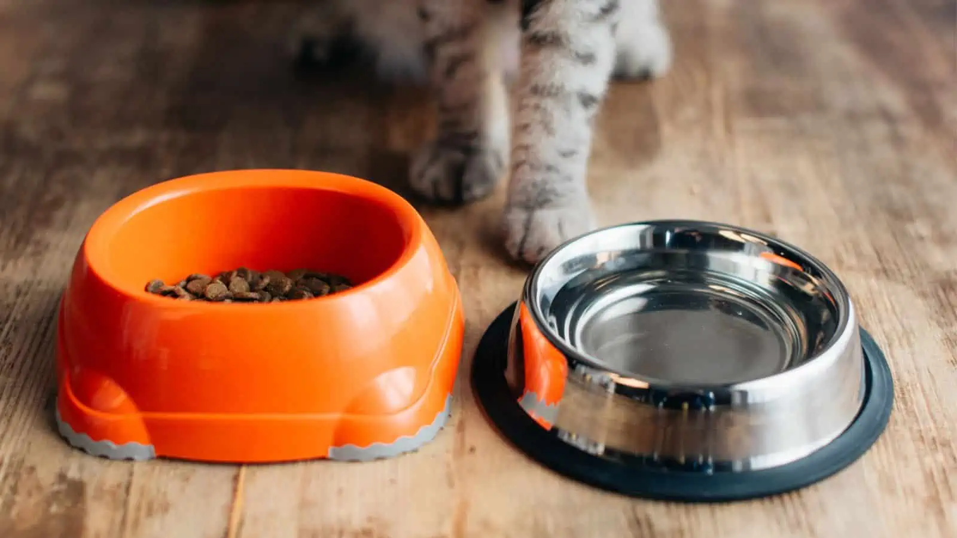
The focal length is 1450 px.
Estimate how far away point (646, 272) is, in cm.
75.9
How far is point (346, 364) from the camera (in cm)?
65.0
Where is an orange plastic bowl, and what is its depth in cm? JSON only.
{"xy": [258, 348], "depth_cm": 63.9}
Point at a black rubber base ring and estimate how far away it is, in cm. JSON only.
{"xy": [673, 479], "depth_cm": 64.6}
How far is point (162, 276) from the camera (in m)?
0.727
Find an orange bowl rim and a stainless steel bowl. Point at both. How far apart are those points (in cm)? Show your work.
Orange bowl rim: at (245, 180), depth: about 73.2 cm
Stainless steel bowl: at (687, 348), depth: about 71.6 cm
Difference in the image plane: about 23.6 cm
Depth difference = 73.2 - 71.6 = 1.6 cm
Distance = sqrt(difference in the image plane^2 + depth difference^2) = sqrt(23.6^2 + 1.6^2) = 23.7 cm
